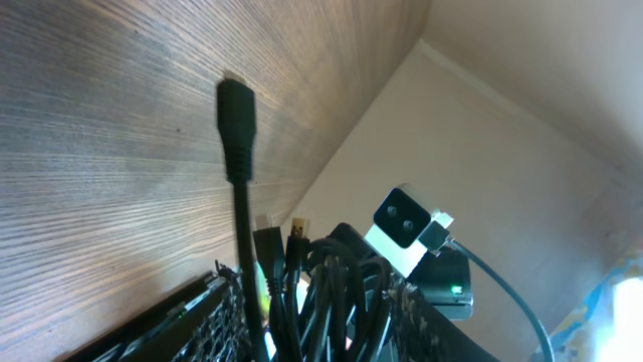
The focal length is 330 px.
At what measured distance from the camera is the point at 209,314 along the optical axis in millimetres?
70

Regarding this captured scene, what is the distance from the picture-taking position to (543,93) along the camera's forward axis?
75.5 centimetres

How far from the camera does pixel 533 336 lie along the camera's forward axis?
2.961 feet

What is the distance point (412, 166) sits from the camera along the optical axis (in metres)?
0.934

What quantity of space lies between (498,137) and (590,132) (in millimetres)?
196

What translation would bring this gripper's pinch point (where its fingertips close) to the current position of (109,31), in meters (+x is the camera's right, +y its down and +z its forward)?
(-0.103, -0.107, 0.062)

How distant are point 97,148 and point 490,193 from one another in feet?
3.050

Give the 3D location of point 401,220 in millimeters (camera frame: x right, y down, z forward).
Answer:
(67, 33, 277)

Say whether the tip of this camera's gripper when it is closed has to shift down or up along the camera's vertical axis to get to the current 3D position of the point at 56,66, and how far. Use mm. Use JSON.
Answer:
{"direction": "up", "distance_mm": 86}

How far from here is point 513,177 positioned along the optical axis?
34.98 inches

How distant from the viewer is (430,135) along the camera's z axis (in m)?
0.922

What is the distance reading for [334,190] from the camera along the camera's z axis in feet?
3.217

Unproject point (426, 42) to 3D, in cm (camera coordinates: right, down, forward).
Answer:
(29.7, -39.6, 92.2)

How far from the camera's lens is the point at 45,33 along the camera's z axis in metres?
0.135

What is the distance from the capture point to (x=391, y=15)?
1.747 feet

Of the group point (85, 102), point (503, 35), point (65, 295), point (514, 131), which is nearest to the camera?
point (85, 102)

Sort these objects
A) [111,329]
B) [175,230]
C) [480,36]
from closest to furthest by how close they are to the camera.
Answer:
[175,230]
[111,329]
[480,36]

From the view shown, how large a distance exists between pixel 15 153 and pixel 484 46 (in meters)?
0.844

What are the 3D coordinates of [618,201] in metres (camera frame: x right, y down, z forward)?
(0.780, 0.051, 0.849)

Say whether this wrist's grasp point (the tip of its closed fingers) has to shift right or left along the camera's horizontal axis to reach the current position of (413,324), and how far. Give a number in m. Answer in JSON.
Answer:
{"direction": "right", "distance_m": 0.022}

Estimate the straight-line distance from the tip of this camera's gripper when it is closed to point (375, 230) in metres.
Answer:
0.201

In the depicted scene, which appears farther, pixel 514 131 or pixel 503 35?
pixel 514 131

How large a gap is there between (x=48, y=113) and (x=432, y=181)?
0.891 meters

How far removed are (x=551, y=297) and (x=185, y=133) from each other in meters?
1.036

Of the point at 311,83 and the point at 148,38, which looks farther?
the point at 311,83

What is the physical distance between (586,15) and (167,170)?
0.629 m

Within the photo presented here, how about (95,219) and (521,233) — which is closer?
(95,219)
